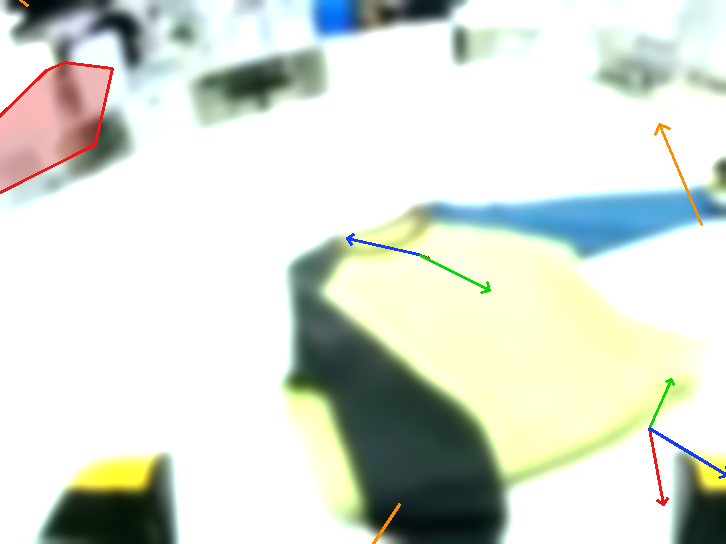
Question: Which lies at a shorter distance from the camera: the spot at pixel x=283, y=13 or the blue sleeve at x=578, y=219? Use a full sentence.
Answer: Of the two, the spot at pixel x=283, y=13 and the blue sleeve at x=578, y=219, the one nearest the camera is the blue sleeve at x=578, y=219.

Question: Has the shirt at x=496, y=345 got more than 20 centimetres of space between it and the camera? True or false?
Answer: True

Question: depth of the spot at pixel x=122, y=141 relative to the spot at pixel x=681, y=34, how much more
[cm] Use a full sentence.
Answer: The range offset of the spot at pixel x=122, y=141 beyond the spot at pixel x=681, y=34 is 138.0 centimetres.

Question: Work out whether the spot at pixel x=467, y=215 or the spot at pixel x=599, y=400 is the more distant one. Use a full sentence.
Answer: Between the spot at pixel x=599, y=400 and the spot at pixel x=467, y=215, the one that lies farther from the camera is the spot at pixel x=467, y=215.

